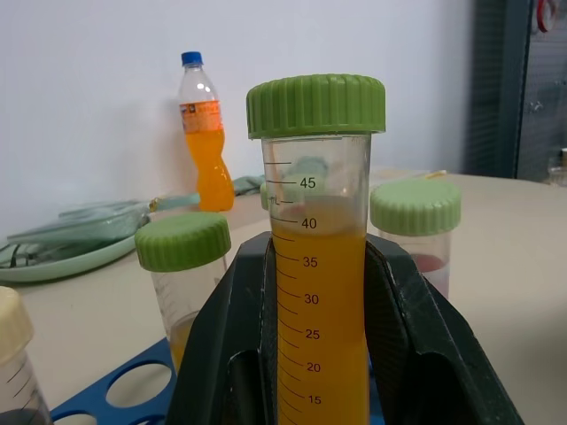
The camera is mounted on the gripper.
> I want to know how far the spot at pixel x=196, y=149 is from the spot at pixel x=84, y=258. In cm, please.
The real-world distance between the spot at pixel x=196, y=149 and the spot at pixel x=84, y=258 is approximately 23.4 cm.
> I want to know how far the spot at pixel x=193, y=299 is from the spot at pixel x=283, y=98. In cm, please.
The real-world distance between the spot at pixel x=193, y=299 and the spot at pixel x=283, y=98 is approximately 8.3 cm.
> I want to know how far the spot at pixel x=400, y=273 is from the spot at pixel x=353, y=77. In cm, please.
The real-world distance between the spot at pixel x=400, y=273 and the spot at pixel x=353, y=77 is approximately 4.2 cm.
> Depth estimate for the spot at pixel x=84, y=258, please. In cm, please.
The distance between the lens and the spot at pixel x=84, y=258 is 38.8 cm.
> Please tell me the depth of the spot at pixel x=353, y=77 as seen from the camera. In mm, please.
The spot at pixel x=353, y=77 appears at a camera distance of 72 mm.
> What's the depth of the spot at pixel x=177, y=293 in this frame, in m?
The estimated depth of the spot at pixel x=177, y=293 from the camera is 0.125 m.
